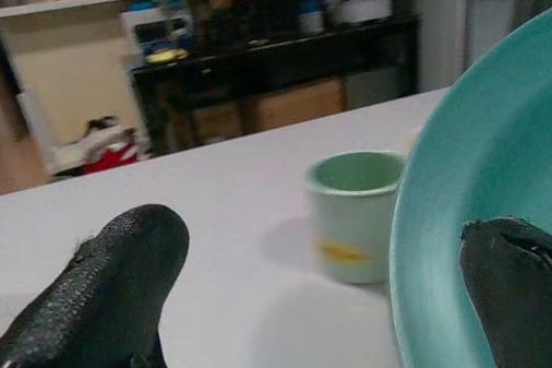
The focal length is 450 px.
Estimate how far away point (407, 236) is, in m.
0.159
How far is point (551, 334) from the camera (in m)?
0.071
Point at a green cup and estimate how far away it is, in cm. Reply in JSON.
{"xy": [356, 214], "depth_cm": 32.3}
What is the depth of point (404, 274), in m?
0.152
